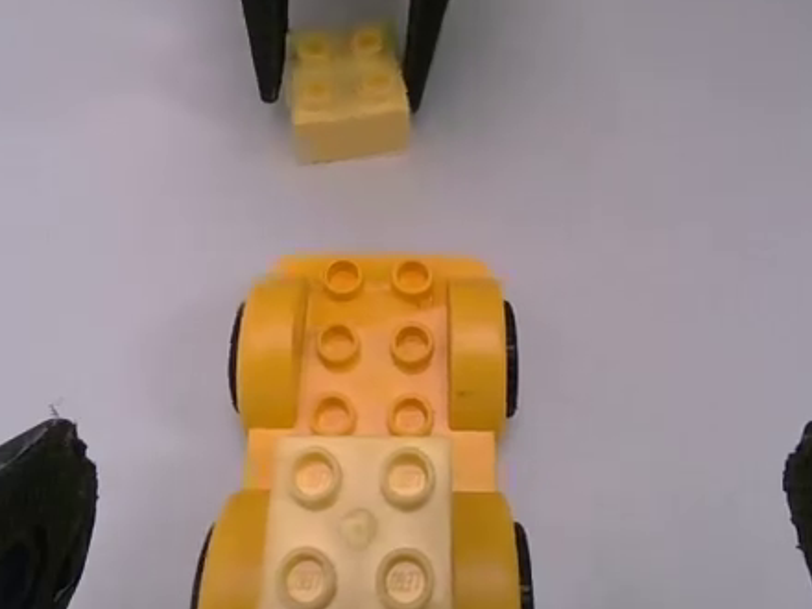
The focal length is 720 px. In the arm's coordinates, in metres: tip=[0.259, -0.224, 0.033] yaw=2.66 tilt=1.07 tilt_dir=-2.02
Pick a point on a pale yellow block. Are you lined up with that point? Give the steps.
Pale yellow block: pixel (355, 549)
Spot straight below the gripper: (443, 518)
Gap right in the image ≈ -0.014 m
Gap up in the image ≈ -0.005 m
Image right, in the arm's axes = (cos(yaw), sin(yaw)) = (cos(2.66), sin(2.66)) = (-0.886, 0.463)
Image up, in the arm's axes = (-sin(yaw), cos(yaw)) = (-0.463, -0.886)
Move = gap right * image right + gap up * image up = -0.014 * (-0.886, 0.463) + (-0.005) * (-0.463, -0.886) = (0.015, -0.002) m
New position = tip + move = (0.259, -0.224) + (0.015, -0.002) = (0.274, -0.226) m
Length of the move = sqrt(0.015^2 + (-0.002)^2) = 0.015 m
Lined up (within 0.02 m)? 0.015 < 0.02, so yes
